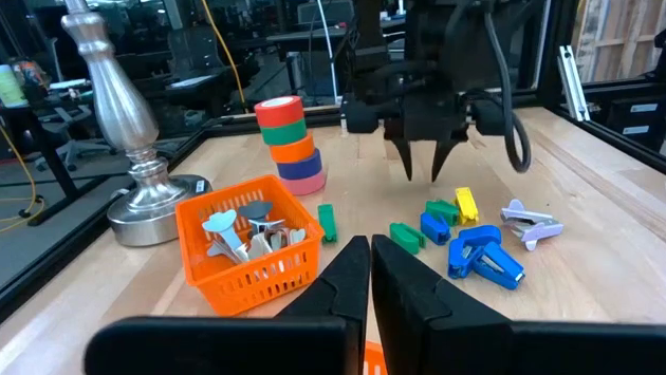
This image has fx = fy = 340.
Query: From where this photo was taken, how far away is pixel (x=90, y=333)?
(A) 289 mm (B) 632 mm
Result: (A)
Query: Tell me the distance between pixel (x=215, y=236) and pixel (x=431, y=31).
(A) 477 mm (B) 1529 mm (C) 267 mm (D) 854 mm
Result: (C)
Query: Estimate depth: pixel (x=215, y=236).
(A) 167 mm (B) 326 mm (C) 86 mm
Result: (B)
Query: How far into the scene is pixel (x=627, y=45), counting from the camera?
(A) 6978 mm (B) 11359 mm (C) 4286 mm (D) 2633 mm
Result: (D)
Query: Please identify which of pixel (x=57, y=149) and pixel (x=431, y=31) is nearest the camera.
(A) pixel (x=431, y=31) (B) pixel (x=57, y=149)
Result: (A)
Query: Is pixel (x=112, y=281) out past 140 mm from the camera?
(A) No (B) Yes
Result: (B)
